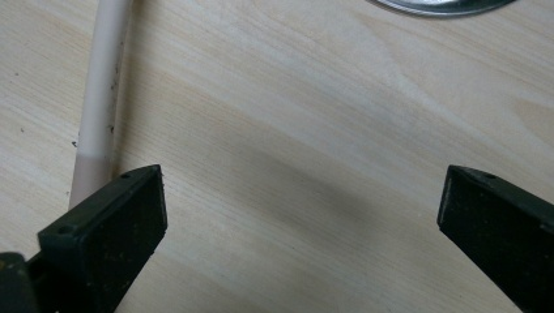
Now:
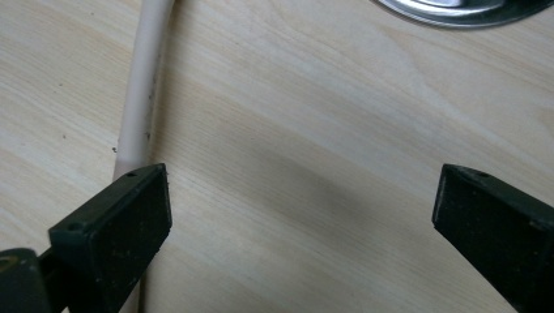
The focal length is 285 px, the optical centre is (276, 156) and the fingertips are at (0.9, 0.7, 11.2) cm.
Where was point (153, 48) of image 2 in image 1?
[114, 35]
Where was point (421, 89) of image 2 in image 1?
[397, 79]
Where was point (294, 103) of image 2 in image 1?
[267, 94]
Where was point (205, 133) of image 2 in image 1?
[174, 126]
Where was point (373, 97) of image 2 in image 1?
[348, 87]
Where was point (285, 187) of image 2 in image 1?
[260, 181]
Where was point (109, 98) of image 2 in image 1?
[70, 88]
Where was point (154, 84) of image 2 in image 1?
[117, 73]
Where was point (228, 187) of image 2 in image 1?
[198, 181]
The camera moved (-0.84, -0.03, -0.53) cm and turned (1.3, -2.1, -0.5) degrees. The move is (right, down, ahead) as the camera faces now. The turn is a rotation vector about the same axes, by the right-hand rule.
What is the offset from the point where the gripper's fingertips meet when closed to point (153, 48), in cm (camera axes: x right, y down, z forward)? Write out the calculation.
Match in image 1: (114, 35)
Lens distortion: small
Without the rotation = (114, 35) rotated by (-1.3, 2.1, 0.5) degrees = (130, 44)
Parallax in x = 130 - 153 = -23 px
Pixels from centre = 130 - 276 = -146 px
Depth = (focal length * move right - pixels from centre * move ahead) / parallax = (285 * (-0.84) - (-146) * (-0.53)) / (-23) = (-239.4 - 77.38) / (-23) = -316.78 / (-23) = 13.8 cm
Right of the camera = (x - centre x) * depth / focal length = (153 - 276) * 13.8 / 285 = -6.0 cm
Down from the camera = (y - centre y) * depth / focal length = (48 - 156) * 13.8 / 285 = -5.2 cm
Offset = (right, down, depth) - fingertips = (-6.0, -5.2, 13.8) - (0.9, 0.7, 11.2) = (-6.9, -5.9, 2.6) cm
Would closing now pinch that exact spot? no
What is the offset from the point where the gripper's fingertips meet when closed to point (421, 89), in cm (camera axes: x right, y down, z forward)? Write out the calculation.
Match in image 1: (397, 79)
Lens distortion: small
Without the rotation = (397, 79) rotated by (-1.3, 2.1, 0.5) degrees = (409, 86)
Parallax in x = 409 - 421 = -12 px
Pixels from centre = 409 - 276 = 133 px
Depth = (focal length * move right - pixels from centre * move ahead) / parallax = (285 * (-0.84) - 133 * (-0.53)) / (-12) = (-239.4 - (-70.49)) / (-12) = -168.91 / (-12) = 14.1 cm
Right of the camera = (x - centre x) * depth / focal length = (421 - 276) * 14.1 / 285 = 7.2 cm
Down from the camera = (y - centre y) * depth / focal length = (89 - 156) * 14.1 / 285 = -3.3 cm
Offset = (right, down, depth) - fingertips = (7.2, -3.3, 14.1) - (0.9, 0.7, 11.2) = (6.3, -4.0, 2.9) cm
Would closing now pinch that exact spot? no
